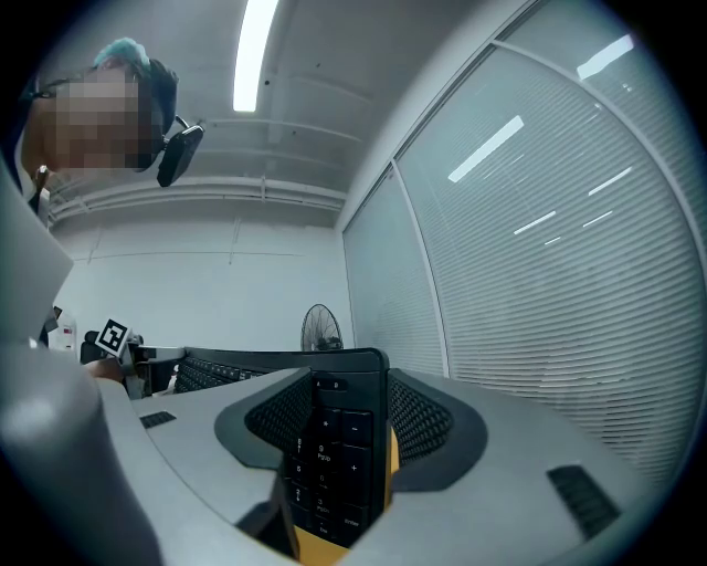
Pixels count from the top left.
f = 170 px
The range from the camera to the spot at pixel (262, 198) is 5.2ft.
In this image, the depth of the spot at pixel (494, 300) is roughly 1.8ft.
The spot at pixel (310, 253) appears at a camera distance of 6.6ft.
